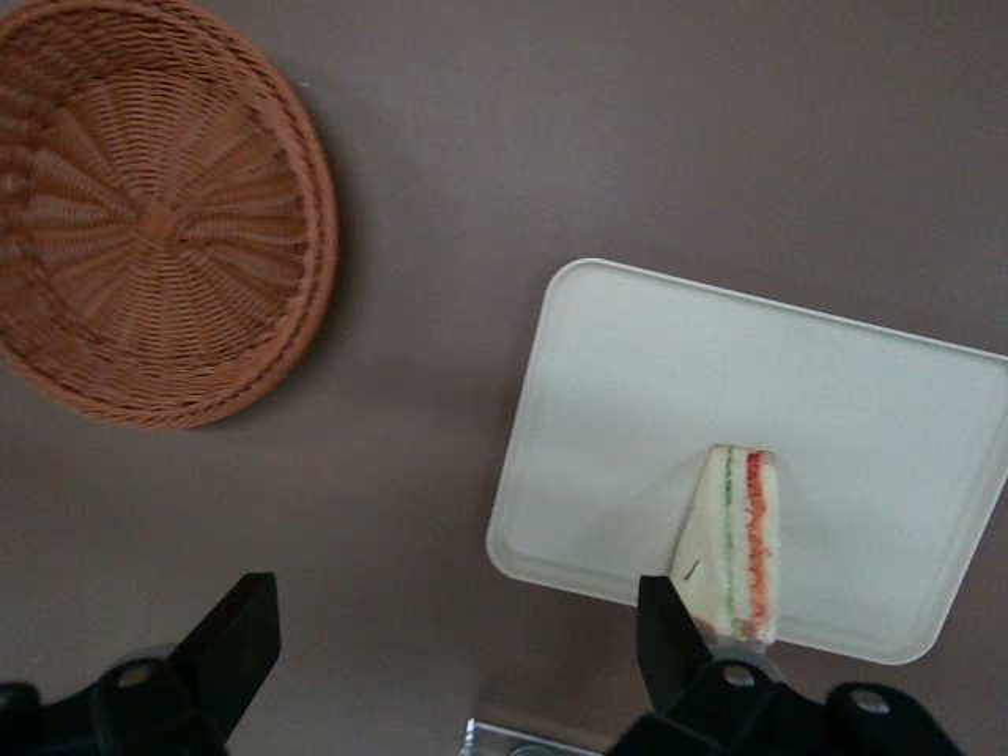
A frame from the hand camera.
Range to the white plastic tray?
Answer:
Approx. 18.6 inches
